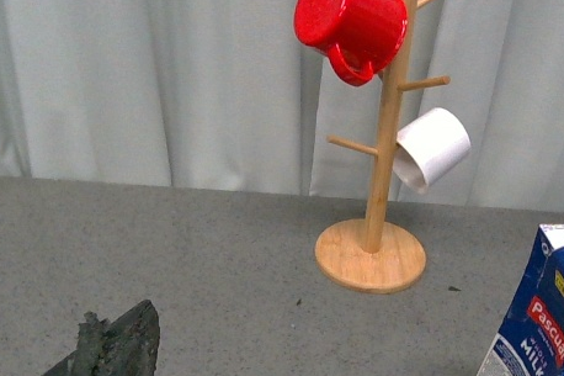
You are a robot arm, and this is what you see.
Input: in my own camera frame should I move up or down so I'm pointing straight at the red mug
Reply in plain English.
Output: Direction: up.
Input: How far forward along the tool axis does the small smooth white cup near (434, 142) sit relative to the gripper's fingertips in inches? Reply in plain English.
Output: Estimated 15.6 inches.
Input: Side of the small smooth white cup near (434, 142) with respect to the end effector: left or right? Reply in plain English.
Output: Right for the small smooth white cup near (434, 142).
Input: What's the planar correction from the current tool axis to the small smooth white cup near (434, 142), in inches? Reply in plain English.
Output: It's 4.4 inches to the right and 4.2 inches down in the gripper's frame.
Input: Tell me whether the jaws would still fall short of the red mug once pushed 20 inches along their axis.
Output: Nope.
